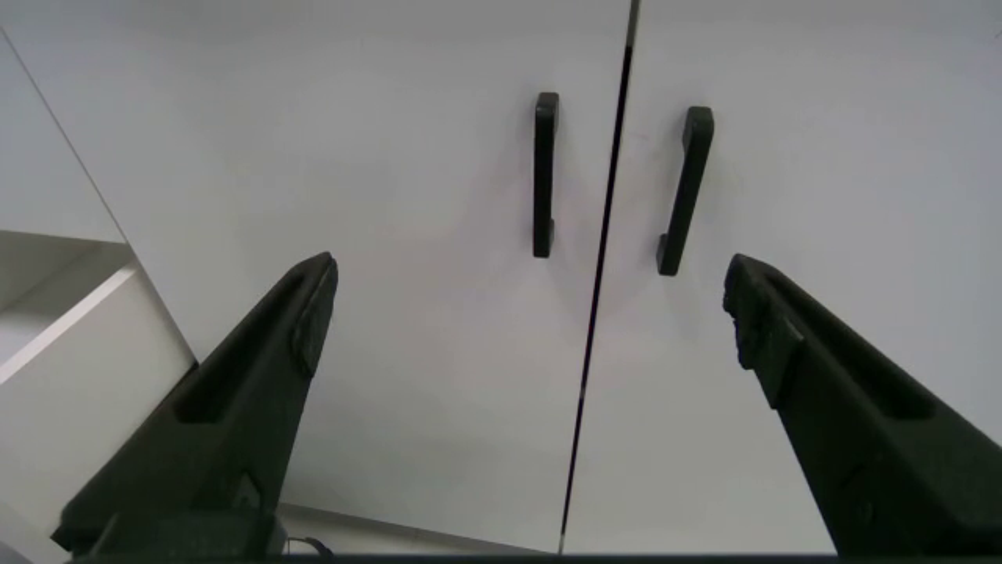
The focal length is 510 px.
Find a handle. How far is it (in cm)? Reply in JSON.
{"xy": [697, 135], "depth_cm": 27.5}
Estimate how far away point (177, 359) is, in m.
0.54
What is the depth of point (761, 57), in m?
0.26
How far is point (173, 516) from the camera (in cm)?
6.2
